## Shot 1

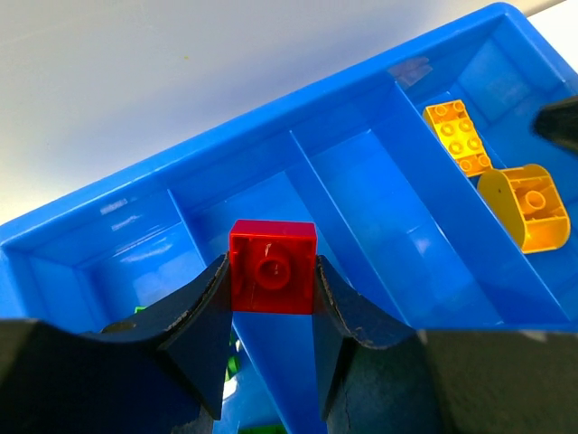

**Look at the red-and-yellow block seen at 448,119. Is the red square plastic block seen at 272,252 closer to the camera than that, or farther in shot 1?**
closer

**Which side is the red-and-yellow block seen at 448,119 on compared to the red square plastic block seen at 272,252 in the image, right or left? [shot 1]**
right

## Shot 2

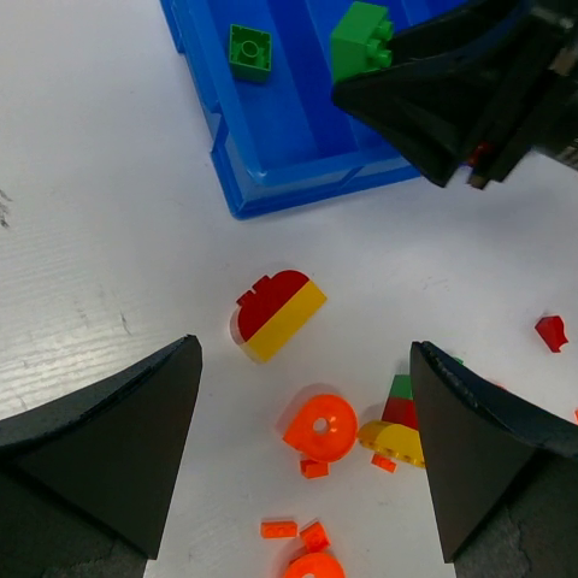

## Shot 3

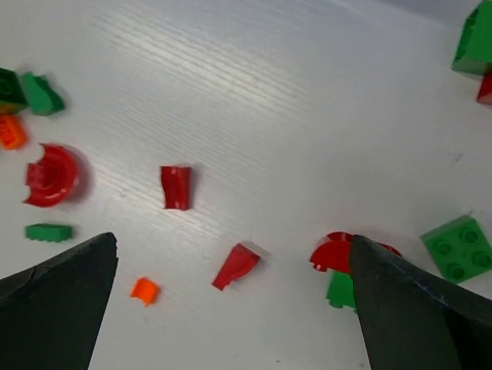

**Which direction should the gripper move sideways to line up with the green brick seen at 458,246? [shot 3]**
right

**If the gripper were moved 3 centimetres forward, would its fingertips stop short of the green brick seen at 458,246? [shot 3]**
Yes.

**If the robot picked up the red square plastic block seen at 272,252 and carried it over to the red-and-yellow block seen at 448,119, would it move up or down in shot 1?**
up

